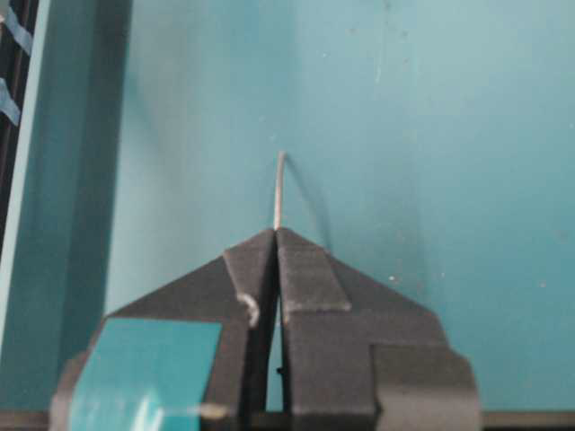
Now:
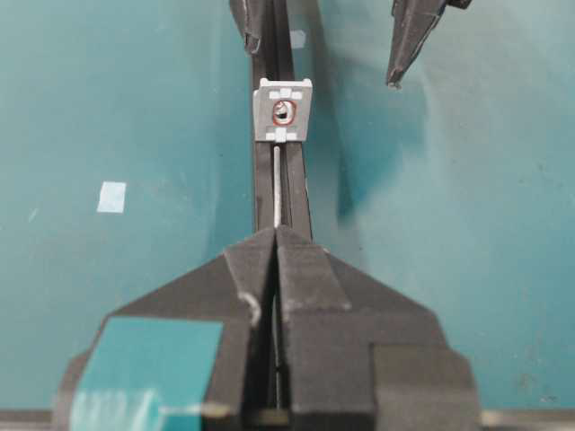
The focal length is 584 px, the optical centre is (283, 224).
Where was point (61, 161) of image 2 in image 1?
out of view
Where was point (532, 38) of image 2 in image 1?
out of view
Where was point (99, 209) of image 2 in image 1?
out of view
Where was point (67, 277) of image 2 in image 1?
out of view
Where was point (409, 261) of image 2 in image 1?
[168, 154]
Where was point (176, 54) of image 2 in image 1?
out of view
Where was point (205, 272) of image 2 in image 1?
on the gripper
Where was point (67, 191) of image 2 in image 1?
out of view
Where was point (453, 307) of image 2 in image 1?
[204, 211]
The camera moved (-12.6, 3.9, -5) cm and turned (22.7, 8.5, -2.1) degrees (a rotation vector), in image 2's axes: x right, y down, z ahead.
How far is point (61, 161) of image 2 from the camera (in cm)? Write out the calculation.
Match in image 1: out of view, so can't triangulate
Depth ≈ 26.6 cm
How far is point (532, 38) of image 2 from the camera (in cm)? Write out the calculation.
Match in image 1: out of view, so can't triangulate
Depth ≈ 37.5 cm
